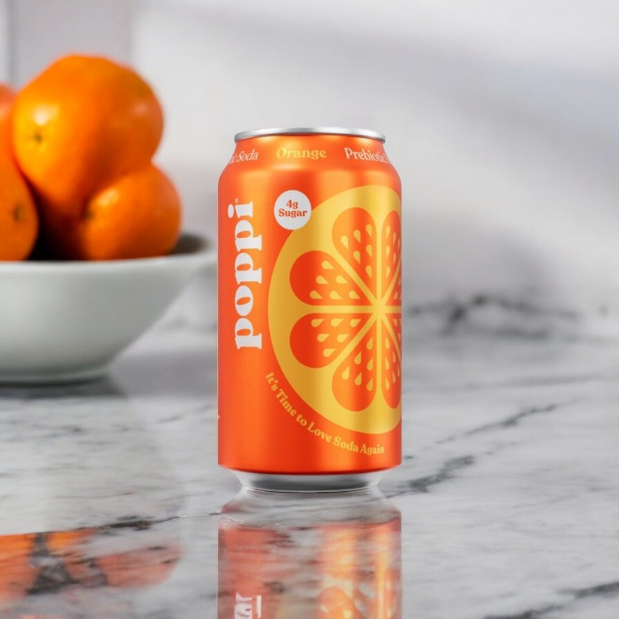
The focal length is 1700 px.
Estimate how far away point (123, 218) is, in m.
0.81
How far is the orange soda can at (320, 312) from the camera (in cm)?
57.6
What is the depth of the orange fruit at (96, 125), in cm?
78.8
